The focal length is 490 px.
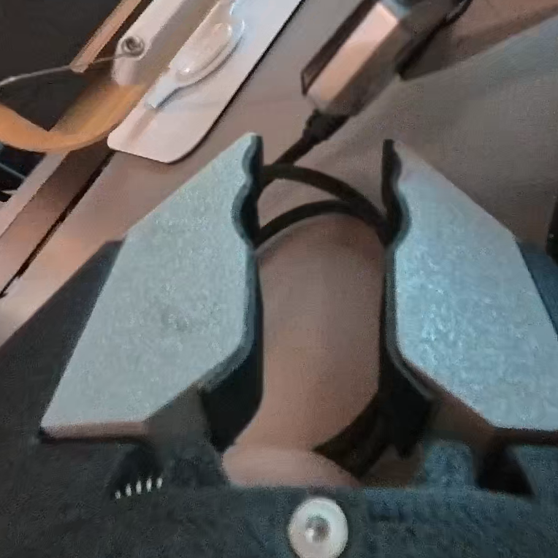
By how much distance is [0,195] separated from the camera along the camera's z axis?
176.5 cm

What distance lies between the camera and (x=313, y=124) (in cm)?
18.4

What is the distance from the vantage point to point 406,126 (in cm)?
23.3

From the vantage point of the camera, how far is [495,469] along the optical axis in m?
0.068

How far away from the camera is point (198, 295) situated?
8.5 cm

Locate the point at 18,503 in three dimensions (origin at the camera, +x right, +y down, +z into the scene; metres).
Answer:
(-0.028, 0.024, 0.064)

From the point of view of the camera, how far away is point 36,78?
0.255m

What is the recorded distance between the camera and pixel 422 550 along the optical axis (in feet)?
0.175

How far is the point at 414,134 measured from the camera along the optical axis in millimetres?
227

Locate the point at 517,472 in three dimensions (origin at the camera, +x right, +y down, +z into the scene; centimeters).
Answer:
(2.9, 2.2, 6.2)

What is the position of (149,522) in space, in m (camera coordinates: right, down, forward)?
(-0.013, 0.023, 0.058)

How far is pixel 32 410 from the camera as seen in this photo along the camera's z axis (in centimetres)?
7.3
